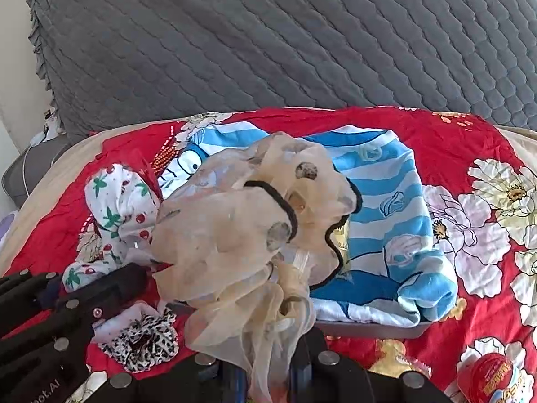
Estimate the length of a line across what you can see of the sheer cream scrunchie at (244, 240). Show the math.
Physical size ≈ 5.2 cm
Opposite edges: (154, 230), (309, 286)
Size in pixels = sqrt((309 - 154)^2 + (286 - 230)^2) = 165 px
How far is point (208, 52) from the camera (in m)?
0.47
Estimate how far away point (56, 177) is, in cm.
47.7
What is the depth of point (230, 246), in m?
0.07
